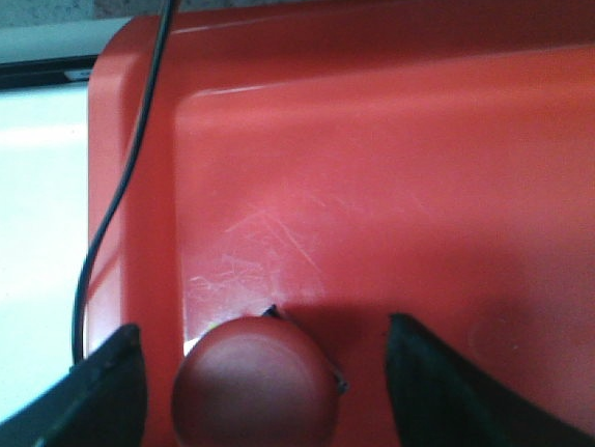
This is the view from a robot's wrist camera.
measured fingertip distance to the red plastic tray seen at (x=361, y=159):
11 cm
